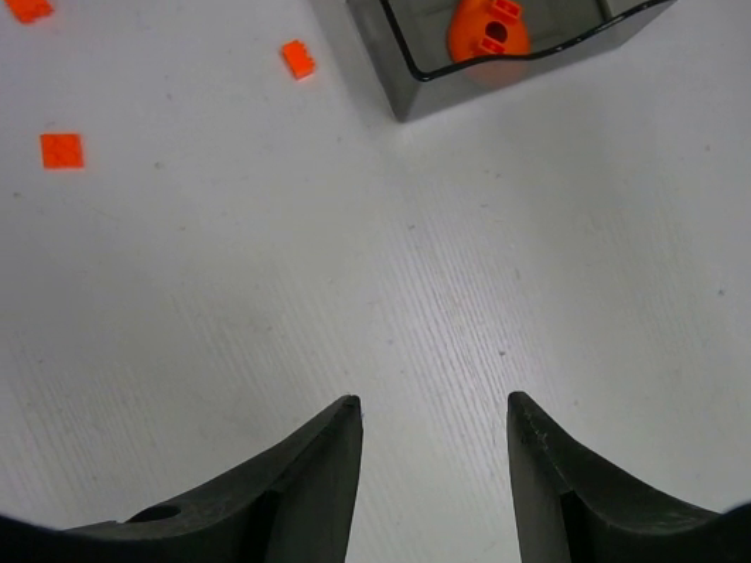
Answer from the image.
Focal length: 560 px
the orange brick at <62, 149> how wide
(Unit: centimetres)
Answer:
That'd be about 1.7 cm.
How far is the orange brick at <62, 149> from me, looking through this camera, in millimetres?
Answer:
The orange brick at <62, 149> sits about 264 mm away.
